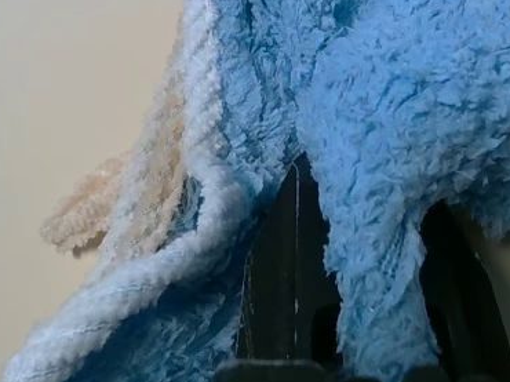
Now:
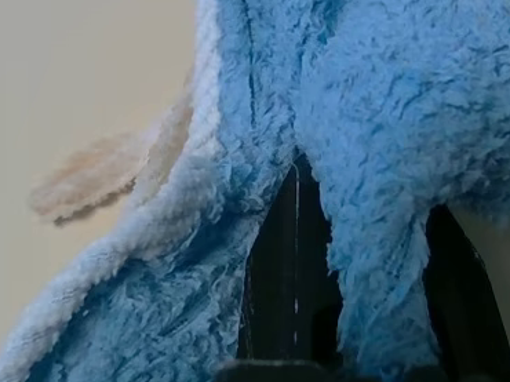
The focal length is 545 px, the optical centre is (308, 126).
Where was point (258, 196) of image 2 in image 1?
moved
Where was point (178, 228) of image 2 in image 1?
moved
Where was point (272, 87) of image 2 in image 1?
moved
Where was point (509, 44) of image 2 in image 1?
moved
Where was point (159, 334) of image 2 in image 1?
moved
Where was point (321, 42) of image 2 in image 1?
moved
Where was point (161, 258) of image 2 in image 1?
moved
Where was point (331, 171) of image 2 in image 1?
moved
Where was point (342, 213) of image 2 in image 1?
moved
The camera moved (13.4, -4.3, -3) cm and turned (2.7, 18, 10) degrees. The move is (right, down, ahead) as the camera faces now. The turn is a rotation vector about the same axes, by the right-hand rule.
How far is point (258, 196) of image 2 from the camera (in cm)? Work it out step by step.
Same point in image 1: it moved, so can't triangulate
Estimated depth ≈ 10.3 cm
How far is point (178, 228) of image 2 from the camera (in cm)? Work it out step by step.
Same point in image 1: it moved, so can't triangulate
Estimated depth ≈ 10.0 cm
